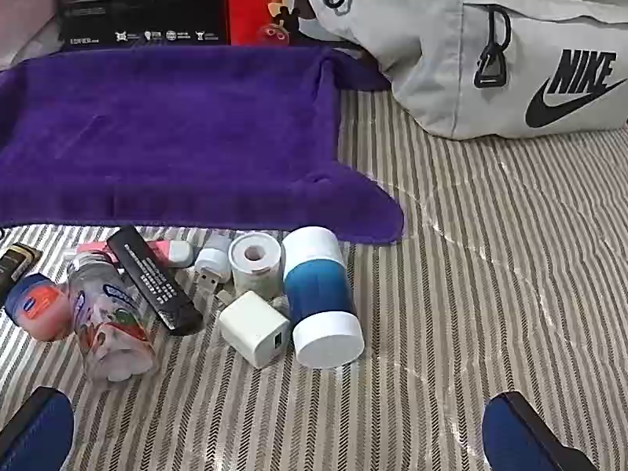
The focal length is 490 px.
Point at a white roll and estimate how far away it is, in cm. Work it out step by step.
Position in the image: (253, 252)
Opposite edges: (231, 266), (280, 266)
Size in pixels = 280 - 231 = 49 px
Actual size: about 2.8 cm
Depth = focal length * actual size / size in pixels = 490 * 2.8 / 49 = 28.0 cm
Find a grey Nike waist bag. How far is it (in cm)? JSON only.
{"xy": [489, 32], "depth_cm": 32.1}
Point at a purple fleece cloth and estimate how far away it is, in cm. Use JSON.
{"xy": [152, 135], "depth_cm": 39.4}
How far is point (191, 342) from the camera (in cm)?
27.0
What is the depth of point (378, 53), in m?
0.37
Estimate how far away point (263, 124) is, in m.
0.40
